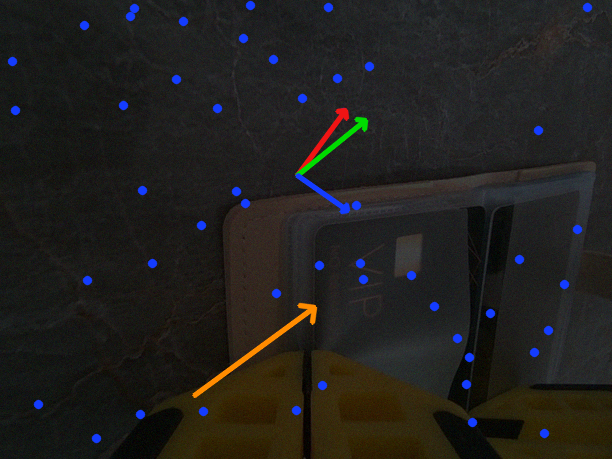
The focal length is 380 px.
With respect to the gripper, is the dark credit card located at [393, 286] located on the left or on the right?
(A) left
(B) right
(B) right

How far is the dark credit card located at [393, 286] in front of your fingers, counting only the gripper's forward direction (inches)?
0.6 inches

